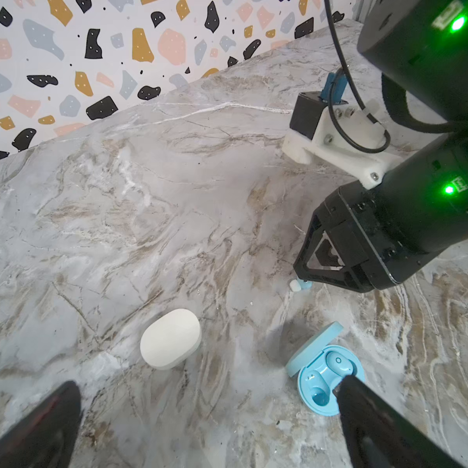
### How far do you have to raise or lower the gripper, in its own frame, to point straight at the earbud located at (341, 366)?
97 mm down

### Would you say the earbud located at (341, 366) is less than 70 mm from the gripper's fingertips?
No

